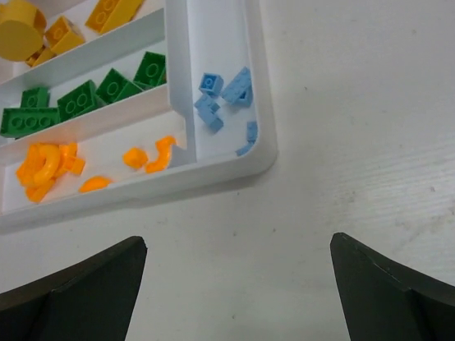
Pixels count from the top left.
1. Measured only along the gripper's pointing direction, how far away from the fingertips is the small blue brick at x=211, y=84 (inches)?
6.8 inches in the pointing direction.
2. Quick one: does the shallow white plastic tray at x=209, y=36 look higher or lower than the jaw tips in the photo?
The shallow white plastic tray at x=209, y=36 is higher in the photo.
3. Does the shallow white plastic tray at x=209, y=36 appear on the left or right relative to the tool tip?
That's left.
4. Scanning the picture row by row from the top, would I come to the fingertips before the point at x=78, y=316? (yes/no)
Yes.
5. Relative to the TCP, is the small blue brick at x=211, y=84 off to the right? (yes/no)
No
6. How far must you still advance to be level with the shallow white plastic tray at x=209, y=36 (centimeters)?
Roughly 23.1 centimeters.
